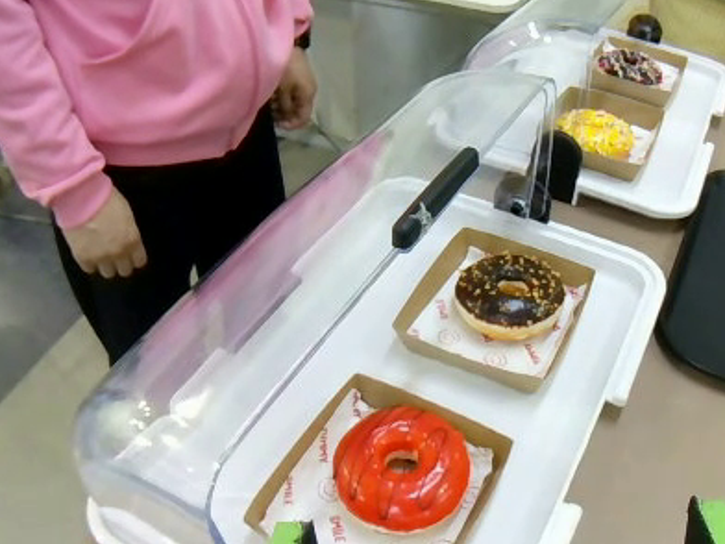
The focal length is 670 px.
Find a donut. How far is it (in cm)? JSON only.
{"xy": [400, 463], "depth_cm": 45.4}
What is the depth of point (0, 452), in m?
1.381
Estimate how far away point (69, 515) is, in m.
1.289
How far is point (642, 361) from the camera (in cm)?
55.9
